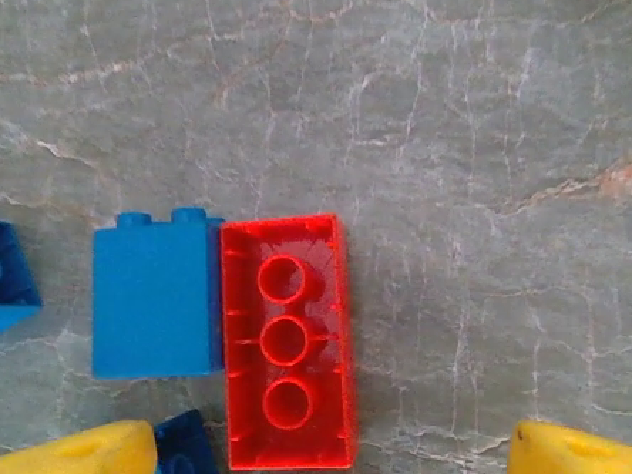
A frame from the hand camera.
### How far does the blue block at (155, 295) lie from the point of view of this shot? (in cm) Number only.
14.2

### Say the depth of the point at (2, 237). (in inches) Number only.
7.1

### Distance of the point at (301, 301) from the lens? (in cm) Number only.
14.6

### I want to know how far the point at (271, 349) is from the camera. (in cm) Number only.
14.5

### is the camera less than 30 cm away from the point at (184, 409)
yep

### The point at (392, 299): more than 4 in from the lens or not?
yep

